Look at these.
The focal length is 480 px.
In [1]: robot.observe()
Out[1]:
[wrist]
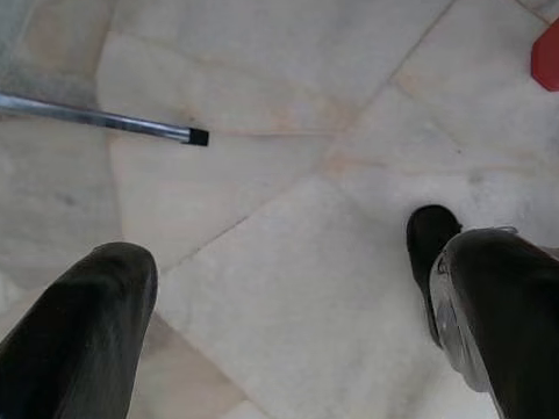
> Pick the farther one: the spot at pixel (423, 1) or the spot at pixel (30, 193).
spot at pixel (30, 193)
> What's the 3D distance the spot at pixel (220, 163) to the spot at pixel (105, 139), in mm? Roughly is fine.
178
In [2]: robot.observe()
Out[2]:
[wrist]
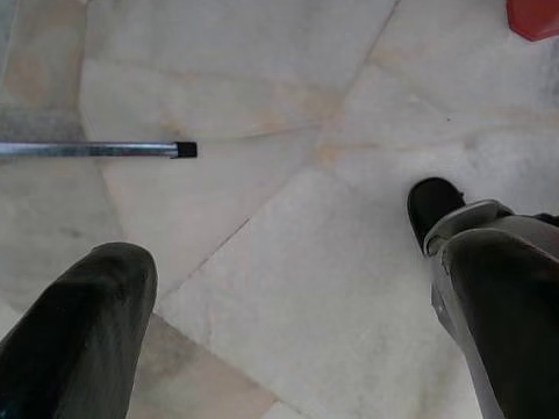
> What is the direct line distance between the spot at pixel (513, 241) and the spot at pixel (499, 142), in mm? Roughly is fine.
559
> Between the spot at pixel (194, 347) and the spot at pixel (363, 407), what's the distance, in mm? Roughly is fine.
253
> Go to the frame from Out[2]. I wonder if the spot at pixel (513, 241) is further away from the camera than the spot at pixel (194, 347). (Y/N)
N
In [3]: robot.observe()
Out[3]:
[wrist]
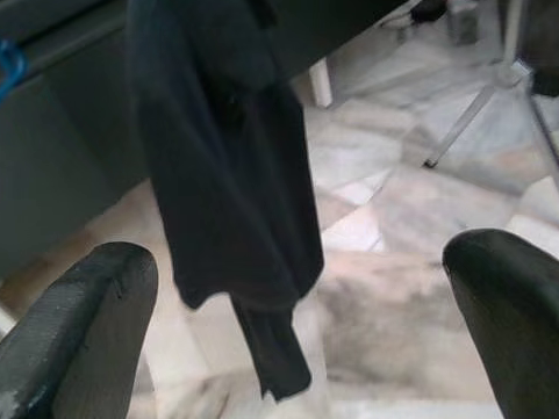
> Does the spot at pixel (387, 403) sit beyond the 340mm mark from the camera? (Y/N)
Y
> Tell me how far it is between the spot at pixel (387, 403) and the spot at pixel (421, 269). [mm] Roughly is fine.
294
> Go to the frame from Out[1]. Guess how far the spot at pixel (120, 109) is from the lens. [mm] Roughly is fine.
687
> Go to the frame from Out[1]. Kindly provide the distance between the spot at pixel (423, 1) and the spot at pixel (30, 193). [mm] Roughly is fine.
622
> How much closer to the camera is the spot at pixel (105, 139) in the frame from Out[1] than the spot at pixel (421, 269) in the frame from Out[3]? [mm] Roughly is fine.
269
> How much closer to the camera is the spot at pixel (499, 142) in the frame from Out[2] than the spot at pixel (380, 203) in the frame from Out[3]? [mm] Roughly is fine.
540
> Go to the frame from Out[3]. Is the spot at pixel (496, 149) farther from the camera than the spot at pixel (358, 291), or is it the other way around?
spot at pixel (496, 149)
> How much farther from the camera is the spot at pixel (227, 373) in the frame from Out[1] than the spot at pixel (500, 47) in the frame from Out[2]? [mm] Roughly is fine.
94
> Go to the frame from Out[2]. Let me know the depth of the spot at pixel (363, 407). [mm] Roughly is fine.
641
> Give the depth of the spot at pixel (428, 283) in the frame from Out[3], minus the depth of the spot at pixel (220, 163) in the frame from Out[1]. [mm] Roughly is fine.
270
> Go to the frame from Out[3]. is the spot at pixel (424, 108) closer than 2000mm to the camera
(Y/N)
Y
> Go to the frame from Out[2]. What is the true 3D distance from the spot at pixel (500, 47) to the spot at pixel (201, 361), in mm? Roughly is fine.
574
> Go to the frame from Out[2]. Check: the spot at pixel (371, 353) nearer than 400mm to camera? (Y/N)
N
